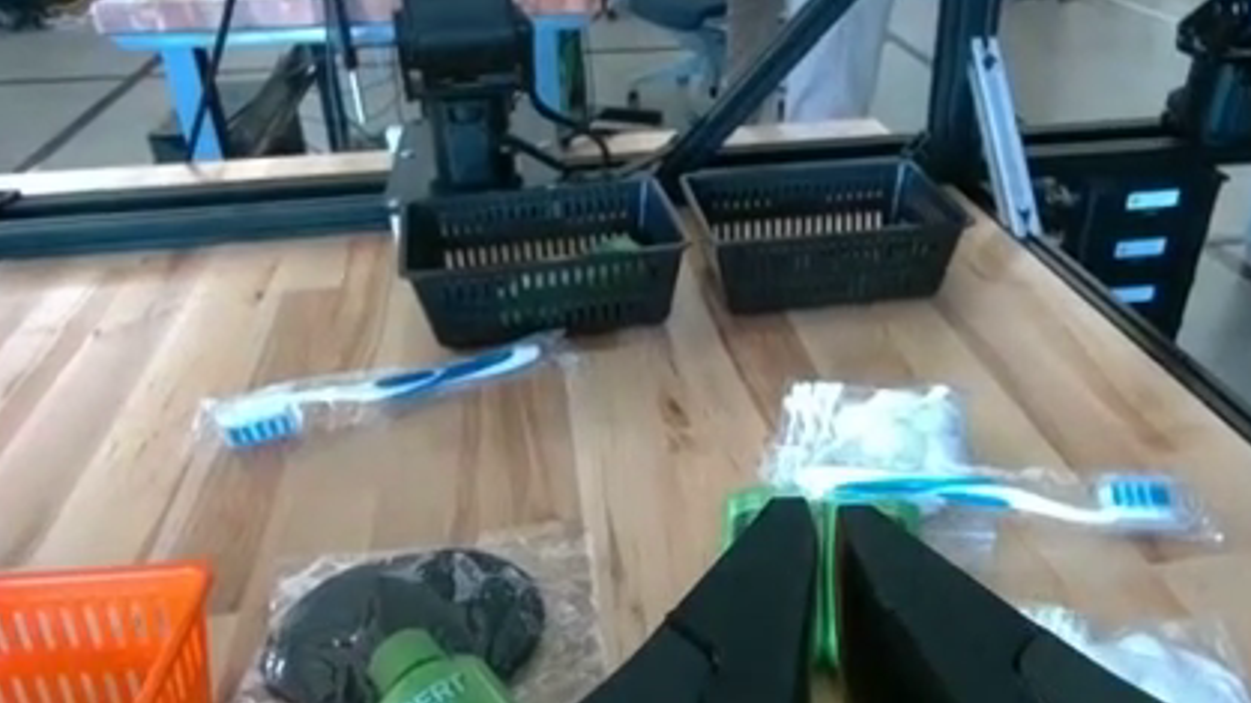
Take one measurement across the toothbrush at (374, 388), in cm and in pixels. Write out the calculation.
Real span ≈ 16.5 cm
Edges: (220, 427), (548, 345)
Span in pixels = √((548 − 220)² + (427 − 345)²) = 338 px
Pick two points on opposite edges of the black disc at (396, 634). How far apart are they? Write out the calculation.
Real span ≈ 9.7 cm
Edges: (264, 676), (538, 590)
Span in pixels = √((538 − 264)² + (676 − 590)²) = 287 px
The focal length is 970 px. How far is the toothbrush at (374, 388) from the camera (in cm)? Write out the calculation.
Depth = focal length × real span / span in pixels = 970 × 16.5 / 338 = 47.4 cm
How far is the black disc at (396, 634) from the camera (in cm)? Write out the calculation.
Depth = focal length × real span / span in pixels = 970 × 9.7 / 287 = 32.8 cm
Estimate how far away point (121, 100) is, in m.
3.592
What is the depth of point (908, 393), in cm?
45.1
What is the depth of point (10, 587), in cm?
30.0
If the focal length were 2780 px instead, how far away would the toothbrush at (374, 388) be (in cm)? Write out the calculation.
Depth = focal length × real span / span in pixels = 2780 × 16.5 / 338 = 135.7 cm
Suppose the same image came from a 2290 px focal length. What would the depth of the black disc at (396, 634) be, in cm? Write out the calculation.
Depth = focal length × real span / span in pixels = 2290 × 9.7 / 287 = 77.4 cm
